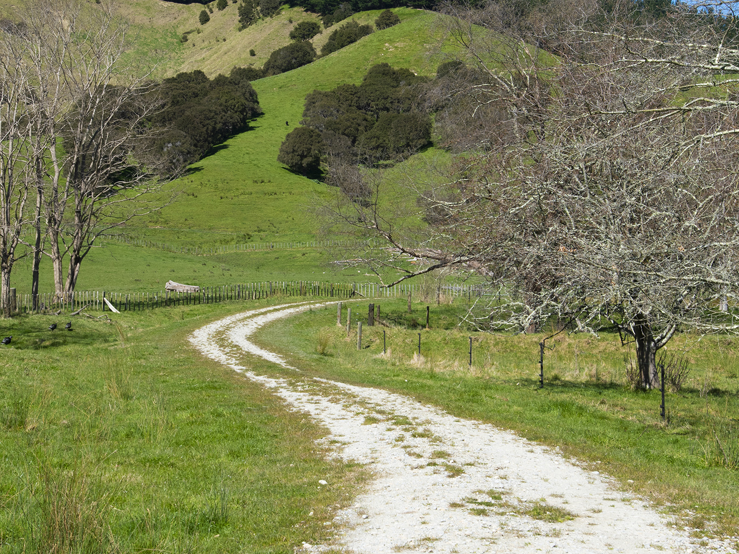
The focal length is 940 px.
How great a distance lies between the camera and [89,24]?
39.1 m

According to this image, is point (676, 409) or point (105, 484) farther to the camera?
point (676, 409)

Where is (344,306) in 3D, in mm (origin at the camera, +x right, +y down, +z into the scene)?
(-1199, 1322, 42144)

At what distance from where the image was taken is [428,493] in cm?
1063

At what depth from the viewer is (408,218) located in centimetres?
4202

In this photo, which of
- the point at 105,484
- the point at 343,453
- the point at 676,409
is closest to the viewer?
the point at 105,484

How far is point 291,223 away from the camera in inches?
2918

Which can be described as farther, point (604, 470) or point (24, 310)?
point (24, 310)

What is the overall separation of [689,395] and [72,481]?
49.8 feet

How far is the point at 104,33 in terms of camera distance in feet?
124

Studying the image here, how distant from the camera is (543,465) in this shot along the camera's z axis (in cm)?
1228

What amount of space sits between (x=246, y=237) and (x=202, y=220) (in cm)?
483

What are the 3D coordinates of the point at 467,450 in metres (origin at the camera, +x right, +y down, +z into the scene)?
(1.32, 2.40, 13.10)

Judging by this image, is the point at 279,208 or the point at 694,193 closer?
the point at 694,193

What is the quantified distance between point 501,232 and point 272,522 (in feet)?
47.7

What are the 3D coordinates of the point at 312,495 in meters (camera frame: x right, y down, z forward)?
(-0.67, 2.51, 10.70)

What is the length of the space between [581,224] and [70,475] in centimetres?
1184

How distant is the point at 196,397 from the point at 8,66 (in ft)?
77.3

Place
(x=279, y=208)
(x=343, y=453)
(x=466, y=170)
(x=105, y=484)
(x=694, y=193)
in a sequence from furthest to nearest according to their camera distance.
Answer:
(x=279, y=208) > (x=466, y=170) > (x=694, y=193) > (x=343, y=453) > (x=105, y=484)

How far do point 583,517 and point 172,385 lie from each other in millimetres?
11608

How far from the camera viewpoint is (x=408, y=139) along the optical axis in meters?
76.9

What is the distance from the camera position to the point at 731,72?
14.8 m

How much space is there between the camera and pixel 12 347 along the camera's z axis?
26.4 meters
